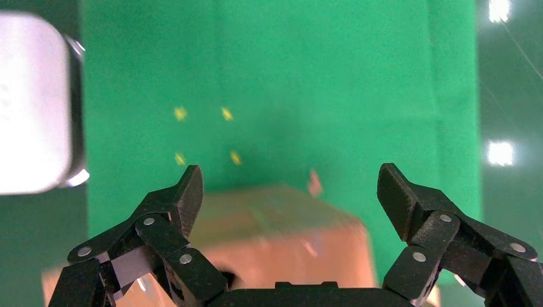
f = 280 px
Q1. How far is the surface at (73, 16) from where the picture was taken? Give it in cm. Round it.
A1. I'd estimate 38 centimeters.

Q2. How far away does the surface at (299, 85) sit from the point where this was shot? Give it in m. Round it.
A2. I'd say 0.40 meters.

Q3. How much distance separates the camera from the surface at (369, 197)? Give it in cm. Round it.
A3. Depth: 41 centimeters.

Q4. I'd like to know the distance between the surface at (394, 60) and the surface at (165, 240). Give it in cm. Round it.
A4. Close to 42 centimeters.

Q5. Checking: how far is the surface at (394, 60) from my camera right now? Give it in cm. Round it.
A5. Looks like 41 centimeters.

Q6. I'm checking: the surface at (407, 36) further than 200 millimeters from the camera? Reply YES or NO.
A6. YES

